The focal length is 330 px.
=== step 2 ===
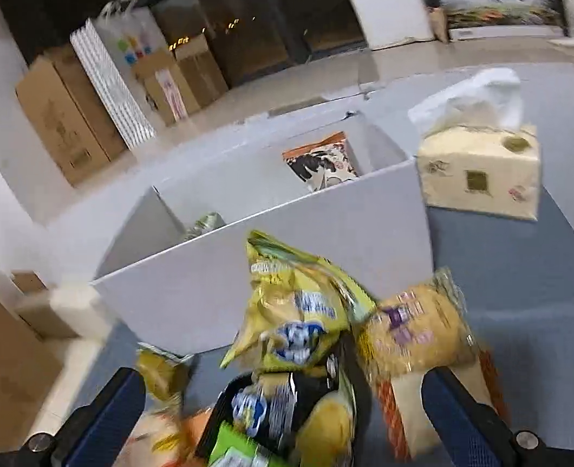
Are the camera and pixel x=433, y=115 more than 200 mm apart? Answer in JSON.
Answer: {"result": true}
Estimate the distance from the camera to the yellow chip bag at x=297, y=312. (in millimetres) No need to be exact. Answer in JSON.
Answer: {"result_mm": 201}
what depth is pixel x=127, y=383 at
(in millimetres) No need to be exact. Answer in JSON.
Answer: {"result_mm": 85}
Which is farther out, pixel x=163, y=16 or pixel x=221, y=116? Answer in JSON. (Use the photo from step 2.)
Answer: {"result": "pixel x=163, y=16"}
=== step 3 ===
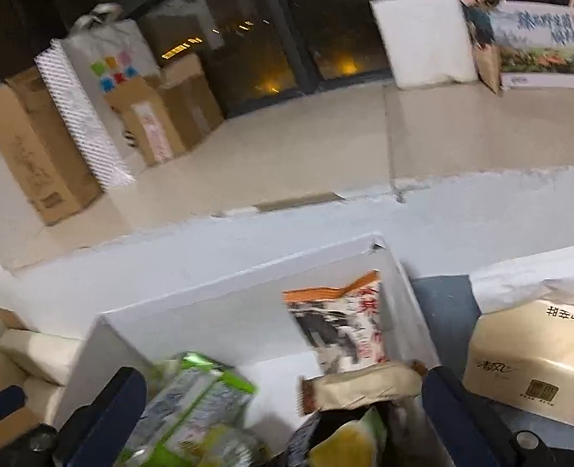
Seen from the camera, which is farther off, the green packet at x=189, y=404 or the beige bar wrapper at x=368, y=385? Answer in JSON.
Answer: {"result": "green packet"}
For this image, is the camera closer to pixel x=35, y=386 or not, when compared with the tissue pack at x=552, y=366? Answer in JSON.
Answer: {"result": false}
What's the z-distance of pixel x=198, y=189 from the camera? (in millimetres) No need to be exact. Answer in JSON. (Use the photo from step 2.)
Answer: {"result_mm": 431}
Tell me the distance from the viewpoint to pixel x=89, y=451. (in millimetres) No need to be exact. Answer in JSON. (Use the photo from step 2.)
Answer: {"result_mm": 59}
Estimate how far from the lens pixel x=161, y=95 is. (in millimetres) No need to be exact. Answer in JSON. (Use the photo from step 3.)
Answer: {"result_mm": 626}
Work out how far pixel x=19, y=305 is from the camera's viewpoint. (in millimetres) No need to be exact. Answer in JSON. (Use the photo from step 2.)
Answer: {"result_mm": 988}
